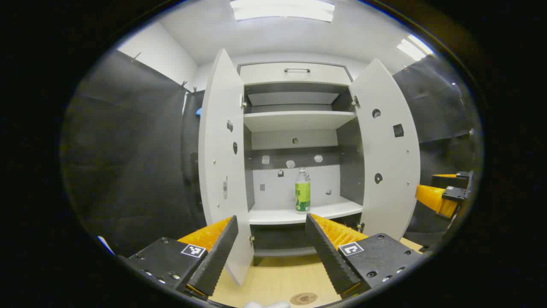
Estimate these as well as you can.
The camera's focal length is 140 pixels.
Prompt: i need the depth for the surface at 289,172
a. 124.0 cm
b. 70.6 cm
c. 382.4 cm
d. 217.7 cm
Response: b. 70.6 cm

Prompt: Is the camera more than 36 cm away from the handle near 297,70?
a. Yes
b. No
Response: a. Yes

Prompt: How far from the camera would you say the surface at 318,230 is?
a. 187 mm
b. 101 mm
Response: b. 101 mm

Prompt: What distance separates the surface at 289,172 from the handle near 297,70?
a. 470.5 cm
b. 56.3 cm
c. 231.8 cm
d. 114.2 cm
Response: b. 56.3 cm

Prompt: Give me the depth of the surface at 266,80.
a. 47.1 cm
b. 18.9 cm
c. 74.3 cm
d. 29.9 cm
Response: a. 47.1 cm

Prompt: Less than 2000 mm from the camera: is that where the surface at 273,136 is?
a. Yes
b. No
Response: a. Yes

